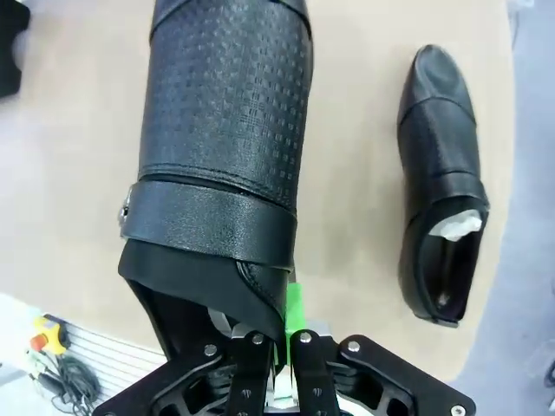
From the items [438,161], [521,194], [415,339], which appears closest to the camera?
[438,161]

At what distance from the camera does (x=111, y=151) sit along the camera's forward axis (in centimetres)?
36.8

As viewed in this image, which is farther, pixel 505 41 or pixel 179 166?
pixel 505 41

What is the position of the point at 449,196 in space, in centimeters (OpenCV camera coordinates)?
(13.7, -1.4, 22.7)

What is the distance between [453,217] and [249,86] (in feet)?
0.675

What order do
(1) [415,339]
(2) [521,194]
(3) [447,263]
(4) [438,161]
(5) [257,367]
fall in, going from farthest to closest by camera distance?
1. (2) [521,194]
2. (1) [415,339]
3. (3) [447,263]
4. (4) [438,161]
5. (5) [257,367]

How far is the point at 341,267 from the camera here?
1.150 feet

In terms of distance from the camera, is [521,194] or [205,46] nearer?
[205,46]

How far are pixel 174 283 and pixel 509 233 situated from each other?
44.90 inches

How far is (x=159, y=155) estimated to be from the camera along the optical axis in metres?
0.097

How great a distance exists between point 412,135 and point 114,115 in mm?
355

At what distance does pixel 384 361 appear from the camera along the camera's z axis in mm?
91

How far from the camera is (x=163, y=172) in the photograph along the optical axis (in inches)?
3.75

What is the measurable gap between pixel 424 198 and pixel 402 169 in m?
0.080

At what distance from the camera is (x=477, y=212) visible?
221 mm

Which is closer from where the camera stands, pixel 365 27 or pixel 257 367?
pixel 257 367

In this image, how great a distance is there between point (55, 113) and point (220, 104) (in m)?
0.439

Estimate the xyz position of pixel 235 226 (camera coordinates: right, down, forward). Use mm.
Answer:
(-13, 4, 94)

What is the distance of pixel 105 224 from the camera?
1.283 ft

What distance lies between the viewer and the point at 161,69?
3.90 inches

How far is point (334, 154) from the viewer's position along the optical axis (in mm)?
328

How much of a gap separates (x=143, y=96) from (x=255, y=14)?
30.9cm

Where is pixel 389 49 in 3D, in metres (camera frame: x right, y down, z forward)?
(0.121, -0.177, 0.294)
